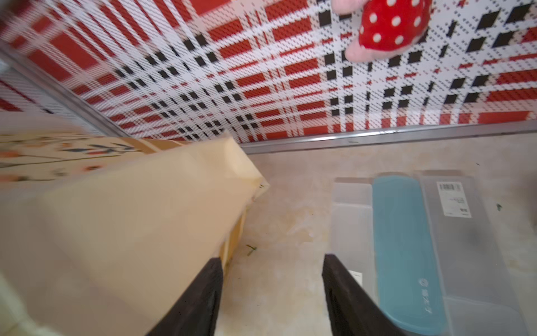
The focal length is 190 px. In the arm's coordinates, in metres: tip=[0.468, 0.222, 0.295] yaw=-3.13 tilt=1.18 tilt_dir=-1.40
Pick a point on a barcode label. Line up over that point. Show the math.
Barcode label: pixel (454, 202)
Going straight down, the gripper lands at: (333, 312)
Gap right in the picture: about 0.212 m
Gap up in the picture: about 0.128 m
Picture right, in the arm's axes = (cos(yaw), sin(yaw)) = (cos(-3.13), sin(-3.13)) = (-1.000, -0.012)
Picture up, in the arm's axes = (-sin(yaw), cos(yaw)) = (0.012, -1.000)
Move = gap right * picture right + gap up * picture up = 0.212 * (-1.000, -0.012) + 0.128 * (0.012, -1.000) = (-0.210, -0.131) m
Goal = tip + move = (0.468, 0.222) + (-0.210, -0.131) = (0.258, 0.091) m
Length of the move = sqrt((-0.210)^2 + (-0.131)^2) = 0.248 m
Already lined up (within 0.02 m)? 0.248 >= 0.02, so no
